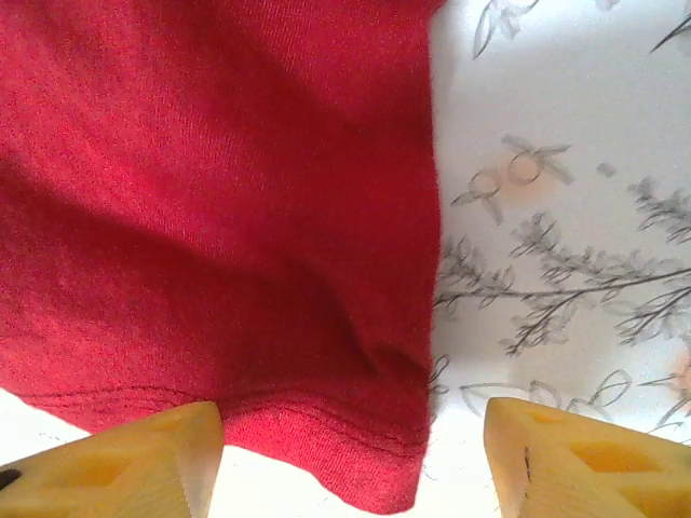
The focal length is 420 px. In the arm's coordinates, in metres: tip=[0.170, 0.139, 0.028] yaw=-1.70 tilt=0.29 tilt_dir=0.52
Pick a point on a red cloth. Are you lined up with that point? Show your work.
Red cloth: at (219, 204)
Spot straight below the gripper: (362, 389)
Offset right in the picture: about -0.034 m
Offset up in the picture: about 0.046 m
Picture right, in the arm's axes = (cos(yaw), sin(yaw)) = (cos(-1.70), sin(-1.70)) = (-0.129, -0.992)
Picture up, in the arm's axes = (-sin(yaw), cos(yaw)) = (0.992, -0.129)
Move = offset right * picture right + offset up * picture up = -0.034 * (-0.129, -0.992) + 0.046 * (0.992, -0.129) = (0.050, 0.028) m
Target = tip + move = (0.170, 0.139) + (0.050, 0.028) = (0.220, 0.167) m
Length of the move = sqrt(0.050^2 + 0.028^2) = 0.057 m
Lined up (within 0.02 m)? 0.057 >= 0.02, so no
